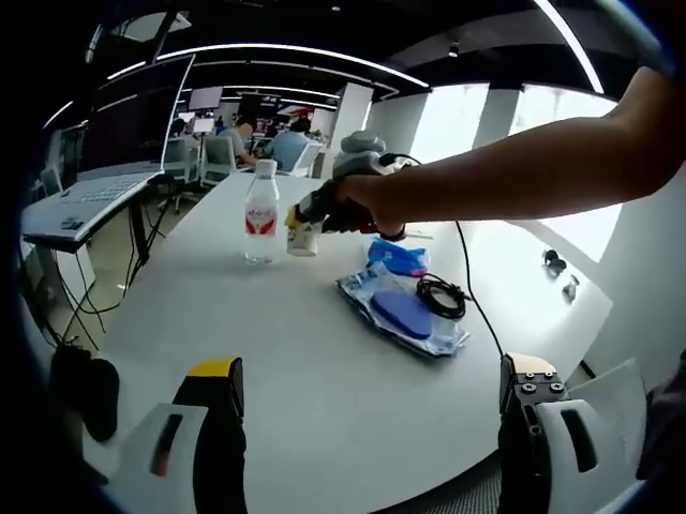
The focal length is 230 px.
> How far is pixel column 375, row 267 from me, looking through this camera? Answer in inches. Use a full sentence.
Measured from the camera, pixel column 375, row 267 is 16.4 inches away.
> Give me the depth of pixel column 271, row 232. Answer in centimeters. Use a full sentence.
The camera sees pixel column 271, row 232 at a depth of 34.2 centimeters.
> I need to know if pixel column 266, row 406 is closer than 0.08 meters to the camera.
No.
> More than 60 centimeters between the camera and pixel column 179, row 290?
No.
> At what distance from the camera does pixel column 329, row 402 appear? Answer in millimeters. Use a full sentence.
Looking through the camera, pixel column 329, row 402 is about 201 millimeters away.
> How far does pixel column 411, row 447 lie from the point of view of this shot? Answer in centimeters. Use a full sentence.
The depth of pixel column 411, row 447 is 17.0 centimeters.
